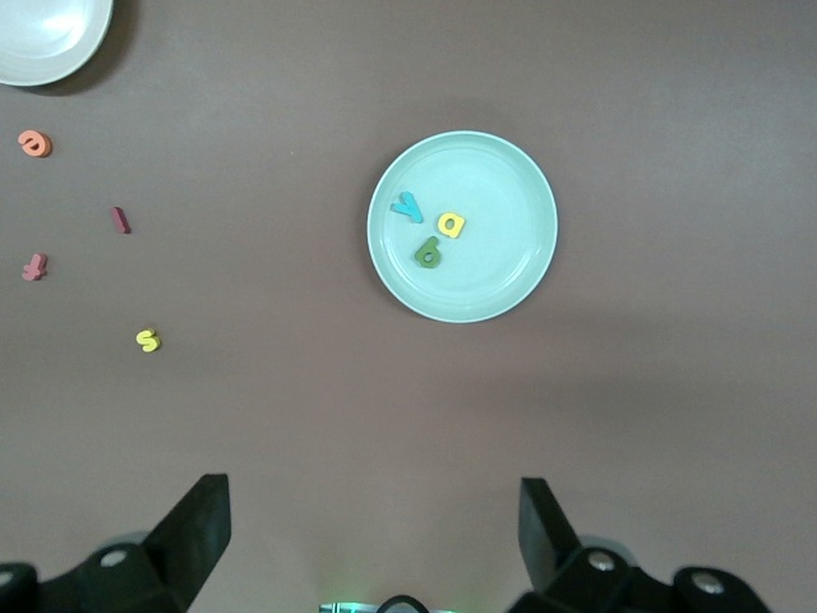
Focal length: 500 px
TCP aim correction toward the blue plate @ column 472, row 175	7.9 cm right / 15.7 cm up
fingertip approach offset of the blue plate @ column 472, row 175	37.6 cm
